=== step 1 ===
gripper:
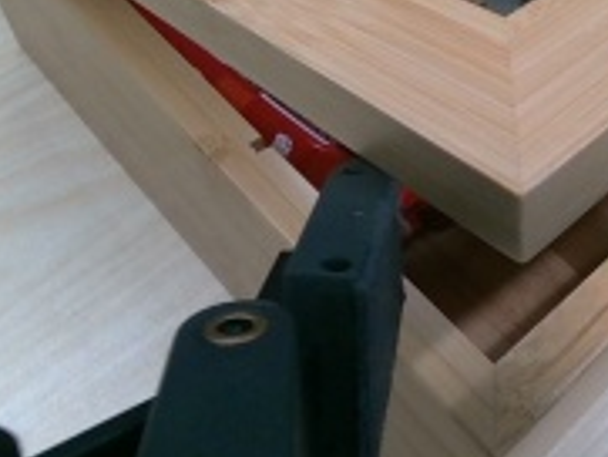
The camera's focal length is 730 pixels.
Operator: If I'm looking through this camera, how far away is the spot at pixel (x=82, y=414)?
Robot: approx. 21.1 cm
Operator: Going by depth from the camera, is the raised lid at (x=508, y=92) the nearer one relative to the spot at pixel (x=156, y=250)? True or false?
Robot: true
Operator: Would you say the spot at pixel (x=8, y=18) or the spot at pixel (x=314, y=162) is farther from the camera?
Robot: the spot at pixel (x=8, y=18)
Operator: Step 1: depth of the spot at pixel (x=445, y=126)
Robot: approx. 8.4 cm
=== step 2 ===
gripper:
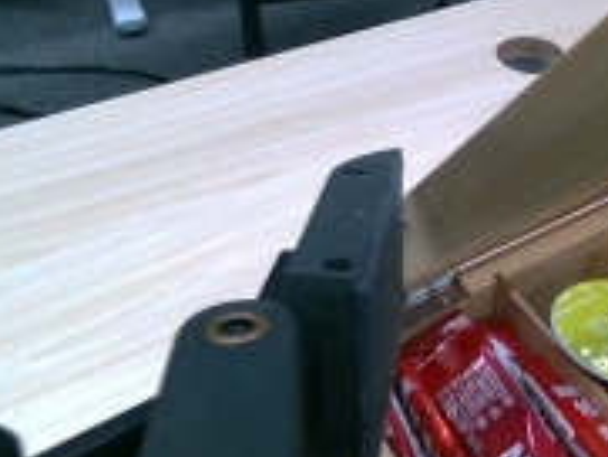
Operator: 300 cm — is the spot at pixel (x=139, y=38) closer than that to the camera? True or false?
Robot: true
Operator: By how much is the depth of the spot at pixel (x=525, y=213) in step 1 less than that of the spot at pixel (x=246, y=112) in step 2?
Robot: 39.3 cm
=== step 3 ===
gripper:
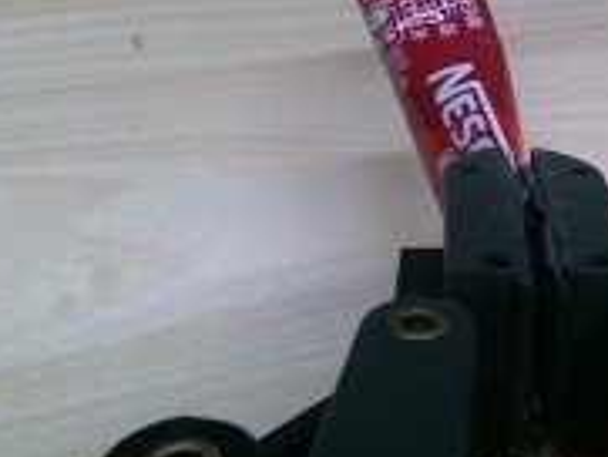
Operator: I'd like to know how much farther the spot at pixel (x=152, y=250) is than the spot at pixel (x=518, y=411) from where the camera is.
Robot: approx. 8.8 cm
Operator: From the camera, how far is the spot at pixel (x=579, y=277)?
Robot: approx. 7.5 cm
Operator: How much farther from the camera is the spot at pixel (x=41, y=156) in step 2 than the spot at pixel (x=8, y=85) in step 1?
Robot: 17.6 cm
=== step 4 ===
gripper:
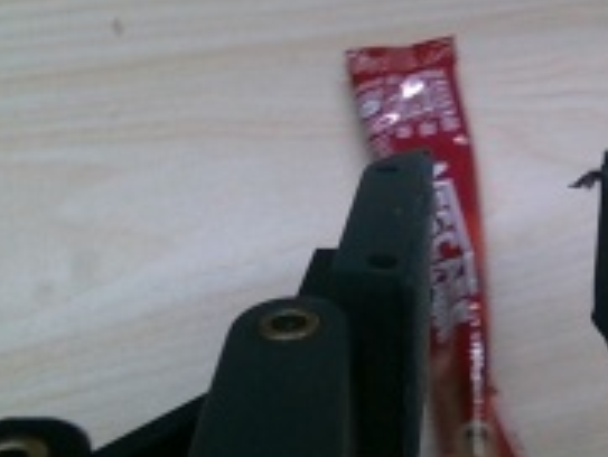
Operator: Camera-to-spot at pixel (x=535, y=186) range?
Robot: approx. 16.1 cm
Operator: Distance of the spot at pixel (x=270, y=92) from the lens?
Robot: approx. 18.3 cm
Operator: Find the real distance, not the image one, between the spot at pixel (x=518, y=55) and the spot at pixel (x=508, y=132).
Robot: approx. 2.6 cm
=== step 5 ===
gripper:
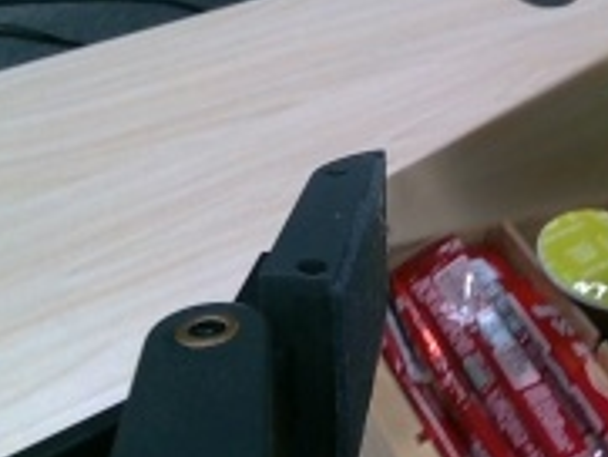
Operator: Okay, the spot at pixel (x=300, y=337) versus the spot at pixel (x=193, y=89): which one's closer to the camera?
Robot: the spot at pixel (x=300, y=337)
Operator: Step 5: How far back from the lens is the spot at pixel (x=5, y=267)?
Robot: approx. 39.4 cm
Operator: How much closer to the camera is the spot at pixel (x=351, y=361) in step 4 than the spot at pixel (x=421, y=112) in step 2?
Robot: 38.6 cm
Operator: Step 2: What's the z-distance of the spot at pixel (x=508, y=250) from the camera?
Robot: approx. 27.2 cm
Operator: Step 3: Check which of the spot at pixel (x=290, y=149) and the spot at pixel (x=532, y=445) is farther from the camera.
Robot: the spot at pixel (x=290, y=149)
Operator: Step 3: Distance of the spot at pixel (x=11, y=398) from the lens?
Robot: approx. 15.4 cm
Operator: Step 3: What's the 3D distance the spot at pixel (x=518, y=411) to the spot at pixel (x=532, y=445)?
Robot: approx. 0.6 cm
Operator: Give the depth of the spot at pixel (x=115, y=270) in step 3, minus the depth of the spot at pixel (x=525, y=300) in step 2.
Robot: -10.6 cm
